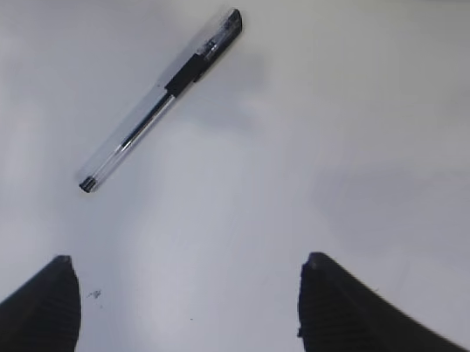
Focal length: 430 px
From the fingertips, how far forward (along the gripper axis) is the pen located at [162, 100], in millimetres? 169 mm
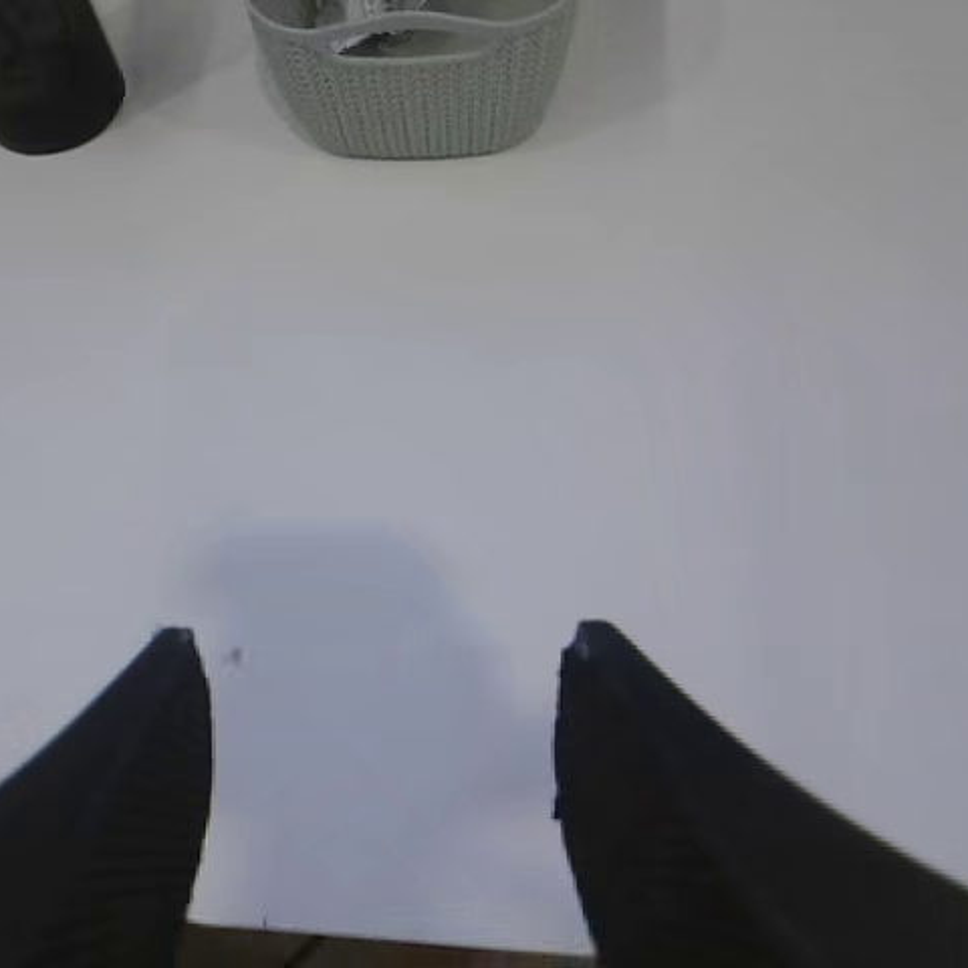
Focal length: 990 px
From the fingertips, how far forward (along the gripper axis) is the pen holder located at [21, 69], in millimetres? 417 mm
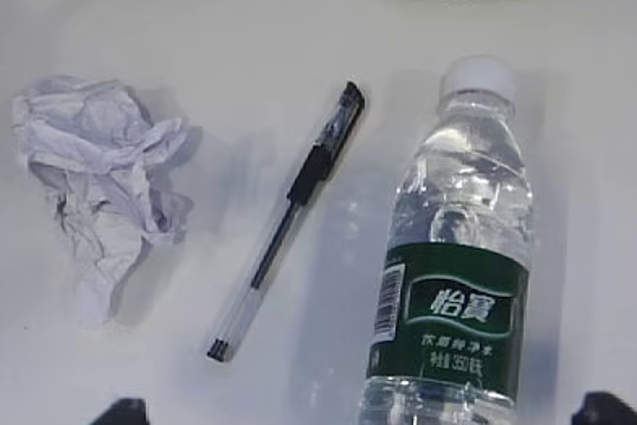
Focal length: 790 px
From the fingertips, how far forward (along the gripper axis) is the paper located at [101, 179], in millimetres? 235 mm
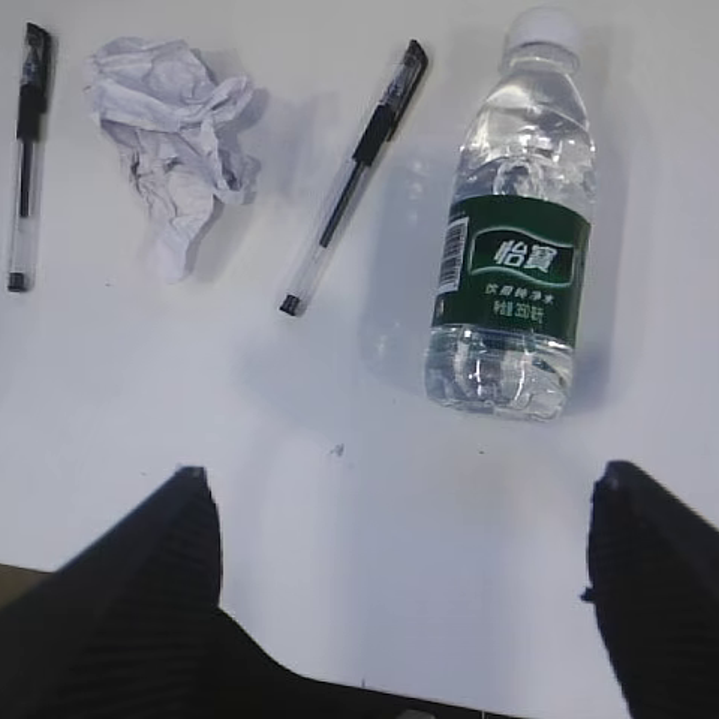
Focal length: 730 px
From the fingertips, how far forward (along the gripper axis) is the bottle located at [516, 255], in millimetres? 170 mm
